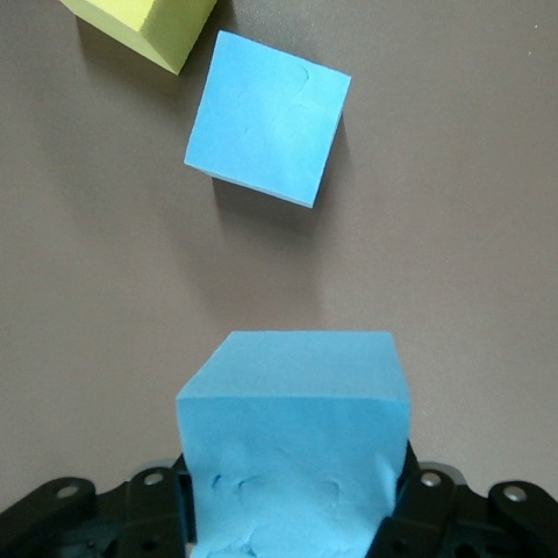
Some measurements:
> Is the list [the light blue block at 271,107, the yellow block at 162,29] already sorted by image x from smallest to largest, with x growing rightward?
no
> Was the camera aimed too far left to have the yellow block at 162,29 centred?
no
